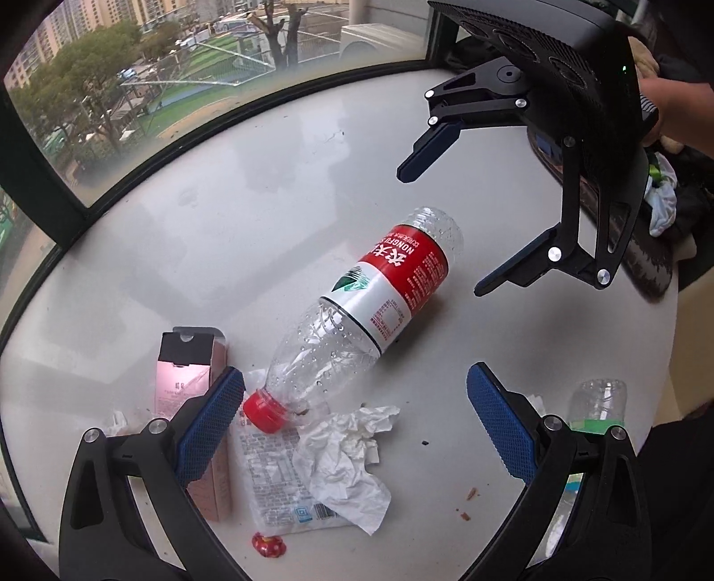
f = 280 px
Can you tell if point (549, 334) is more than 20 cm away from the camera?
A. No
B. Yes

B.

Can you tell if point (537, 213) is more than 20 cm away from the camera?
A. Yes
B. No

A.

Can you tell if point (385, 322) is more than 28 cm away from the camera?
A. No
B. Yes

A.

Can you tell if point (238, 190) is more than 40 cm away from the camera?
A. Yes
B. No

B.

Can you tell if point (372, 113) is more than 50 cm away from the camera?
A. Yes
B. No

B.

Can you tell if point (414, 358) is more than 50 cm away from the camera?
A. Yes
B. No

B.

